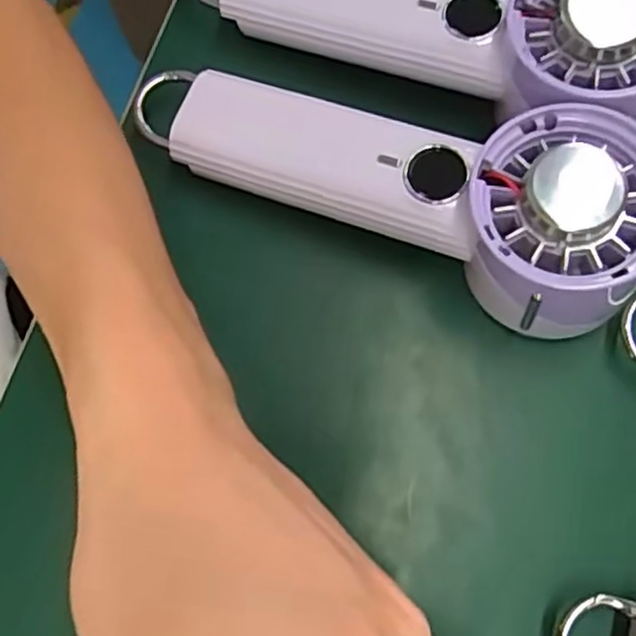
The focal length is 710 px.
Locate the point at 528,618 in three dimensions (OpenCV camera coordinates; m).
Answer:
(0.073, 0.103, 0.250)

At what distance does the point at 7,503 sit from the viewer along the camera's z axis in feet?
0.885

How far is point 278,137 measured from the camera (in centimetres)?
25.7

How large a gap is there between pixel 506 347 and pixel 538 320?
0.107ft

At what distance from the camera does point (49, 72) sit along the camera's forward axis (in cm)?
24.4

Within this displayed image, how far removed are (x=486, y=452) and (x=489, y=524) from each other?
2.5 centimetres

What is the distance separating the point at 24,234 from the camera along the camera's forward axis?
0.218 meters

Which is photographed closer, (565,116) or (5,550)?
(565,116)

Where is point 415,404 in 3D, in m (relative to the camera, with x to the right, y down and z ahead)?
(0.036, 0.031, 0.263)

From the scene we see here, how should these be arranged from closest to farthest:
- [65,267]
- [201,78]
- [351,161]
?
[65,267], [351,161], [201,78]

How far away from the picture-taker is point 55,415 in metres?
0.263

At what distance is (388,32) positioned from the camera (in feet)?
0.839

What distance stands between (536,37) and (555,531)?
6.83 inches

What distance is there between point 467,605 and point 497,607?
1.1cm

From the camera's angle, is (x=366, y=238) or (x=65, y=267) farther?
(x=366, y=238)

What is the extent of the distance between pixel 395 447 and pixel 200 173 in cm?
12.5

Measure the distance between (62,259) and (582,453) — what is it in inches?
7.54

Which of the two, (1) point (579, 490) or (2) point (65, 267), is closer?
(2) point (65, 267)

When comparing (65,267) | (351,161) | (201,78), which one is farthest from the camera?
(201,78)

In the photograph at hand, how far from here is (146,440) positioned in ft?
0.573

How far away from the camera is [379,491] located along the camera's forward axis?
25.4cm

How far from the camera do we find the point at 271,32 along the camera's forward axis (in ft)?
0.910

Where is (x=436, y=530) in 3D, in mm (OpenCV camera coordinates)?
(41, 73, 251)
